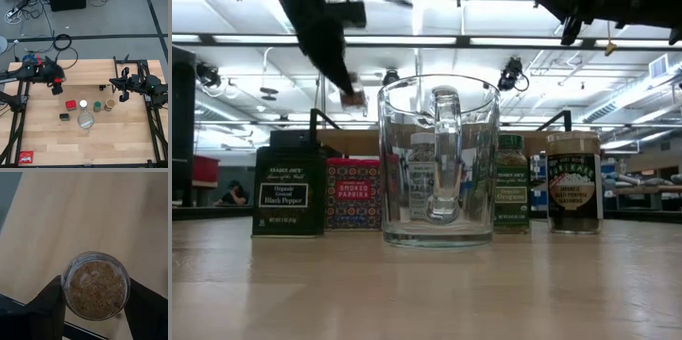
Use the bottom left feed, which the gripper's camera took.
Width-wise, the tiny brownish jar seen at (95, 286) comes in at 4 centimeters.
The camera sees the tiny brownish jar seen at (95, 286) at a depth of 8 centimeters.
